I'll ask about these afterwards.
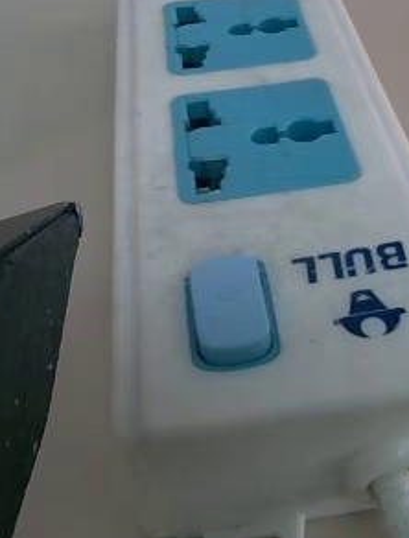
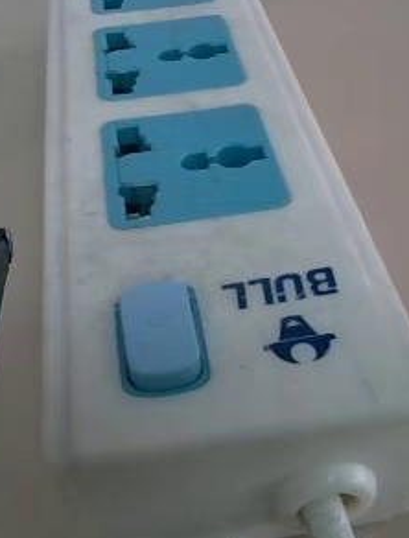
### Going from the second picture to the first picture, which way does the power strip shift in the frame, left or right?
right

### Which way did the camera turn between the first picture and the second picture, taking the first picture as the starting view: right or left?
right

